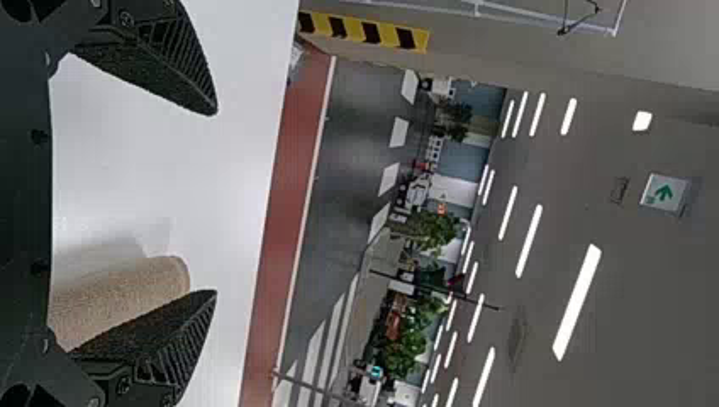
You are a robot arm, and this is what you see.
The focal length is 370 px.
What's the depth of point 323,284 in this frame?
Looks like 4.50 metres.
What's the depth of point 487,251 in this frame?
Looks like 9.78 metres.
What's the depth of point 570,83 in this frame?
Looks like 2.01 metres.
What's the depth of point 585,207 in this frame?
Looks like 4.22 metres.
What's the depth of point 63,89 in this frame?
Looks like 0.24 metres.
